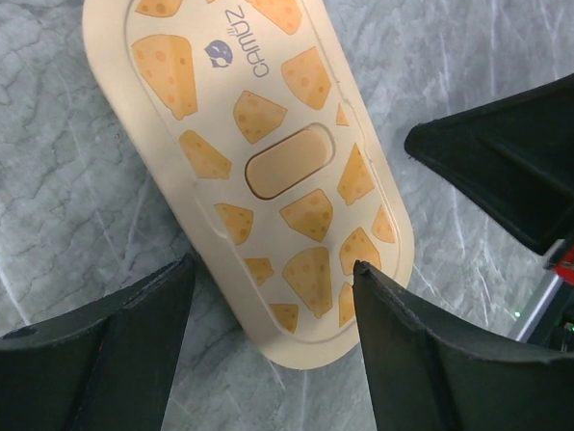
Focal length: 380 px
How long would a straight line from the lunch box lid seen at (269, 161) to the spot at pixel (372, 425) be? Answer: 0.156 m.
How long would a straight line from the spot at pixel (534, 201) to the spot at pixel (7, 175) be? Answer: 0.190 m.
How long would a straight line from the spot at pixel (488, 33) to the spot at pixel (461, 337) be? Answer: 0.233 m.
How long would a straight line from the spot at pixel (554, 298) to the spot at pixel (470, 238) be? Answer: 0.112 m.
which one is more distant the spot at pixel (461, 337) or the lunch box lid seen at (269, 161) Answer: The lunch box lid seen at (269, 161).
